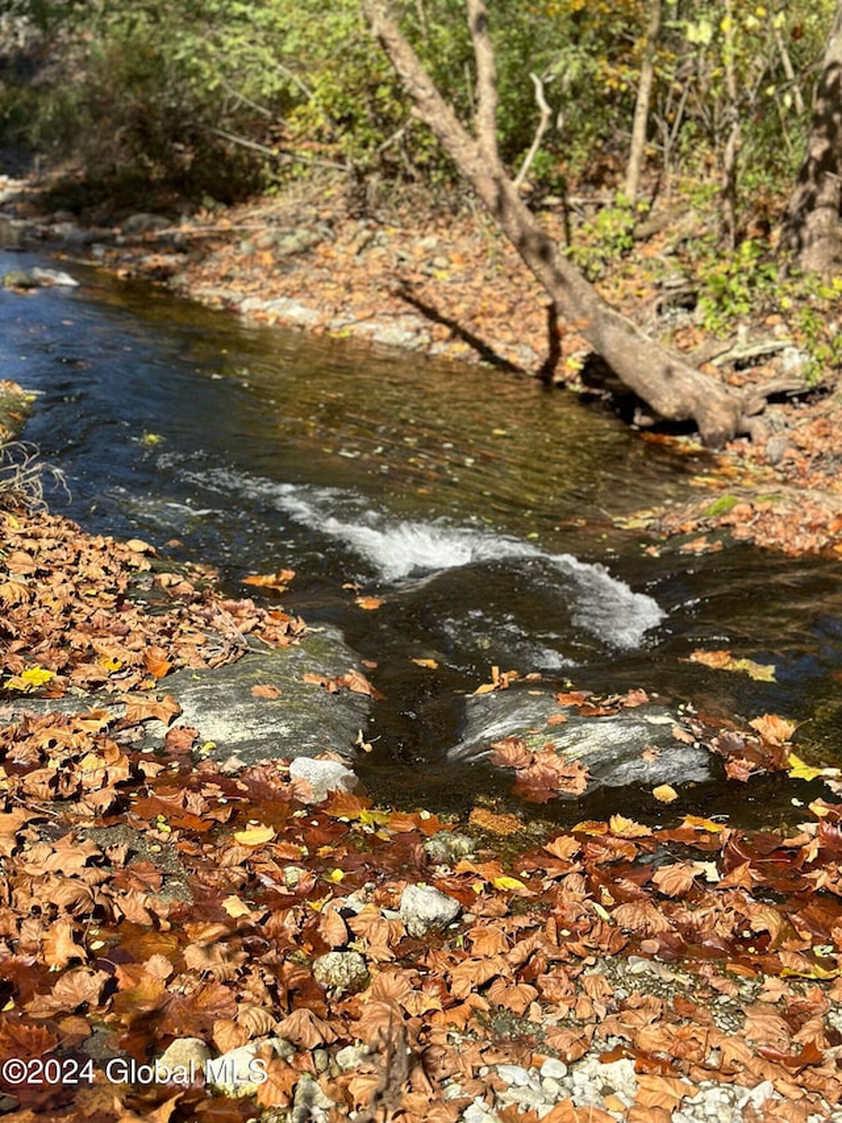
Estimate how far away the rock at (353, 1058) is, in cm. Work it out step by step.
Endpoints: (334, 1058), (367, 1058)
True span ~ 9.1 cm
Span in pixels = 367 - 334 = 33 px
Focal length ~ 950 px
Distance from the camera = focal length * true span / span in pixels = 950 * 9.1 / 33 = 262.0 cm
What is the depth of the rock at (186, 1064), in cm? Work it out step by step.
Endpoints: (155, 1062), (208, 1062)
True span ~ 14.1 cm
Span in pixels = 208 - 155 = 53 px
Distance from the camera = focal length * true span / span in pixels = 950 * 14.1 / 53 = 252.7 cm
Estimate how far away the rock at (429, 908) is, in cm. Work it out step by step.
Endpoints: (399, 910), (460, 910)
True span ~ 20.9 cm
Span in pixels = 460 - 399 = 61 px
Distance from the camera = focal length * true span / span in pixels = 950 * 20.9 / 61 = 325.5 cm
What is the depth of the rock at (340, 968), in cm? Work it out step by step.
Endpoints: (312, 970), (367, 970)
True span ~ 17.0 cm
Span in pixels = 367 - 312 = 55 px
Distance from the camera = focal length * true span / span in pixels = 950 * 17.0 / 55 = 293.6 cm
